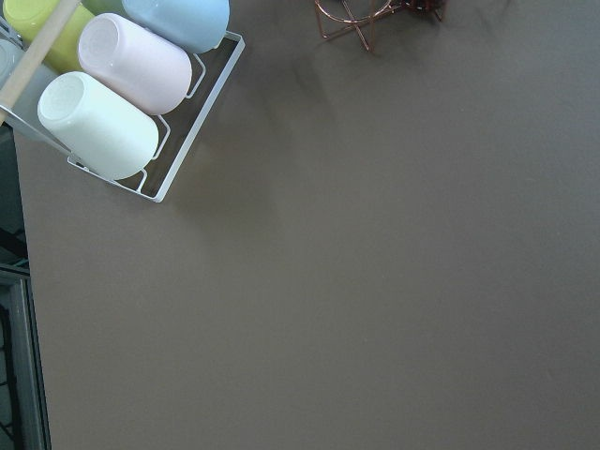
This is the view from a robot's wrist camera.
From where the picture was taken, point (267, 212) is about 471 millimeters away.
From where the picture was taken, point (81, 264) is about 489 millimeters away.
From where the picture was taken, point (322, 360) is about 420 millimeters away.
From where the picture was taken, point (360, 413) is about 403 millimeters away.
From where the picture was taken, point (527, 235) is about 421 millimeters away.
